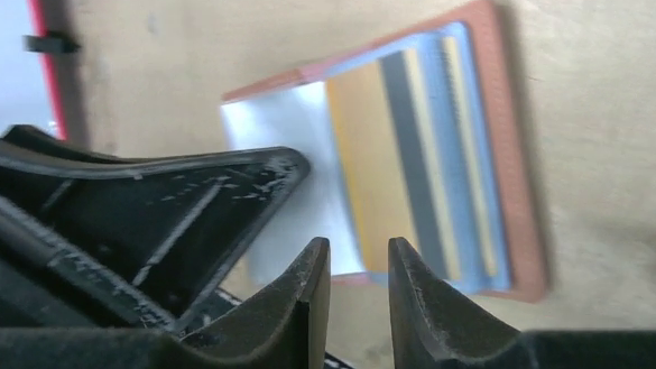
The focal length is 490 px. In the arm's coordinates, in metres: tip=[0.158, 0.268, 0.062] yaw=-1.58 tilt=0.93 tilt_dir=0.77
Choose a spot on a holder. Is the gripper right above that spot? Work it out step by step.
Holder: at (359, 246)
Spot straight below the gripper: (457, 207)
Error right in the image: about -0.052 m
Error up in the image: about -0.030 m
Image right, in the arm's axes = (cos(yaw), sin(yaw)) = (cos(-1.58), sin(-1.58)) = (-0.009, -1.000)
Image up, in the arm's axes = (-sin(yaw), cos(yaw)) = (1.000, -0.009)
Move = error right * image right + error up * image up = -0.052 * (-0.009, -1.000) + (-0.030) * (1.000, -0.009) = (-0.030, 0.052) m
Target = tip + move = (0.158, 0.268) + (-0.030, 0.052) = (0.128, 0.320) m
Length of the move = sqrt((-0.030)^2 + 0.052^2) = 0.060 m
Lined up (within 0.02 m)? 0.060 >= 0.02, so no
